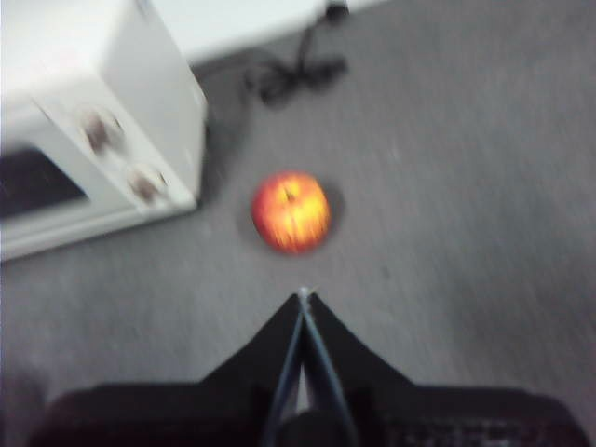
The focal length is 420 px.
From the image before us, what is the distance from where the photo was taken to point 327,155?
0.49 m

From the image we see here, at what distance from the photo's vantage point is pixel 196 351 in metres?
0.38

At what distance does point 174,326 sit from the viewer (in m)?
0.40

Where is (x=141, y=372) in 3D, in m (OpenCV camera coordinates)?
(-0.149, 0.136, 0.382)

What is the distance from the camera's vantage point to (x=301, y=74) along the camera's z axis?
56.9 cm

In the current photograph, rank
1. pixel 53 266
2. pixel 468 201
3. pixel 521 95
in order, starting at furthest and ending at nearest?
pixel 53 266, pixel 521 95, pixel 468 201

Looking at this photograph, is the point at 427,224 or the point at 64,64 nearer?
the point at 64,64

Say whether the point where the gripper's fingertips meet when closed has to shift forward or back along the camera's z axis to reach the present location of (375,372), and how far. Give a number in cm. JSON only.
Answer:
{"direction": "back", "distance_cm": 5.0}

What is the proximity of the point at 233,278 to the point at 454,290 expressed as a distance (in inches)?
8.18

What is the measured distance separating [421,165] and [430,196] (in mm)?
43

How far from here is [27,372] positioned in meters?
0.41

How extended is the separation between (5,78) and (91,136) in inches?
3.21

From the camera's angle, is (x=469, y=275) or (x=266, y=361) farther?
(x=469, y=275)

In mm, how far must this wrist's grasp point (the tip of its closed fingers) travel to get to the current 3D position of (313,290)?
256

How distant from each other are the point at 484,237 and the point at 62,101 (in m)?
0.37

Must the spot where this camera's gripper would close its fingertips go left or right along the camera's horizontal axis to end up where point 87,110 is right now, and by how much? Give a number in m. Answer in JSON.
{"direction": "left", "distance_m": 0.181}

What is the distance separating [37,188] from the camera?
0.43 m

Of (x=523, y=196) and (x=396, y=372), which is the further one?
(x=523, y=196)

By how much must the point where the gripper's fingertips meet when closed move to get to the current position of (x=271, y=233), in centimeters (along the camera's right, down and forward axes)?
(-3.1, -1.6, 24.8)

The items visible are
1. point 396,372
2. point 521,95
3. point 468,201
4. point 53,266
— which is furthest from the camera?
point 53,266

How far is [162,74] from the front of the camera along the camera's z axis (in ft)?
1.48

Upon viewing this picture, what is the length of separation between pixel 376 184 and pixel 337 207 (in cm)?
4.8

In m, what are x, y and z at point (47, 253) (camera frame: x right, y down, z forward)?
(-0.312, 0.038, 0.510)

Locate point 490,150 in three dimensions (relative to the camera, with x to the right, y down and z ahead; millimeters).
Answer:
(187, -73, 427)

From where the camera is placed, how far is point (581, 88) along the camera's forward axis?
1.457ft

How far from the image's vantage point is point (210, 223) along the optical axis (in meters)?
0.47

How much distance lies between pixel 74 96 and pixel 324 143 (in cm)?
26.3
